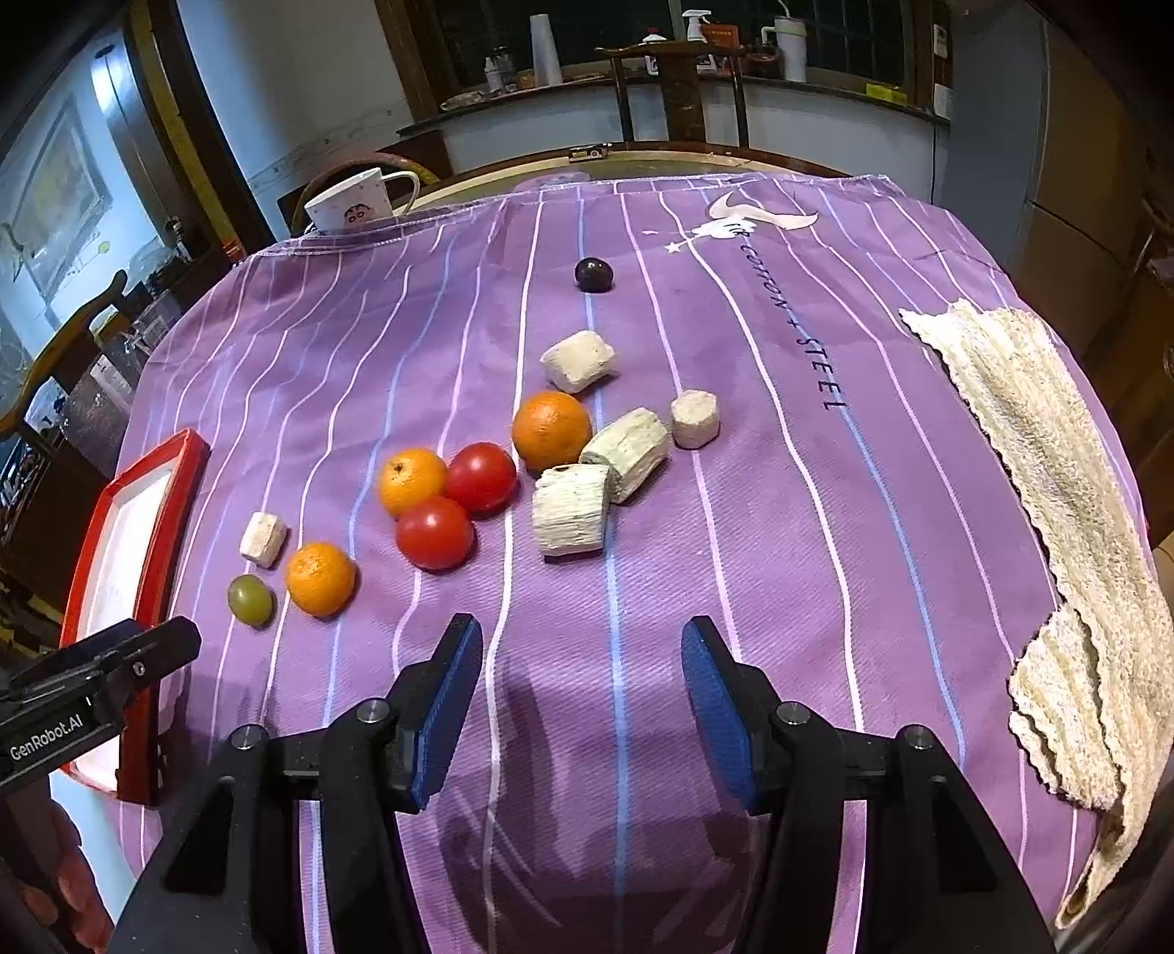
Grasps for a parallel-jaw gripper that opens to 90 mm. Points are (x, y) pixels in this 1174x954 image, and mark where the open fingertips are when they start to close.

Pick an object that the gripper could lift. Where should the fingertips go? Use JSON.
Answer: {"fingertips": [[660, 388], [732, 463]]}

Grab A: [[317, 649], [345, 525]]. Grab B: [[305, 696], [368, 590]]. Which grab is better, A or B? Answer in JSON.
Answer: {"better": "A", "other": "misses"}

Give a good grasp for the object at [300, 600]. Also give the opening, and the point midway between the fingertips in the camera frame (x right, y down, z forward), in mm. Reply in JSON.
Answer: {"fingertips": [[296, 633], [357, 534]], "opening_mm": 57, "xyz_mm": [-120, 36, 186]}

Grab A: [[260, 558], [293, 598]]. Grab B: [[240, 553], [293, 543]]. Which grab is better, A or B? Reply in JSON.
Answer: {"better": "B", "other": "finger_hits_object"}

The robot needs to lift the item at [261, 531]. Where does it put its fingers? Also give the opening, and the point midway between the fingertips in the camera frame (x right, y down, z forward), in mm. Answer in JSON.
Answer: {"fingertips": [[237, 550], [297, 545]], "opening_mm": 55, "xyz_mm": [-176, 23, 206]}

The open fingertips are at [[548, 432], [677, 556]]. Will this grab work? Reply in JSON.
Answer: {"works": false, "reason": "blocked"}

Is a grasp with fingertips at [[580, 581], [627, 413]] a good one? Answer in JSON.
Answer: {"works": true}

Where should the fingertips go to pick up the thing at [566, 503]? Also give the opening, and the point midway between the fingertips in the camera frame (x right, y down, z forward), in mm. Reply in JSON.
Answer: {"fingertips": [[520, 489], [652, 541]], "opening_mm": 62, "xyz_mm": [1, 3, 183]}

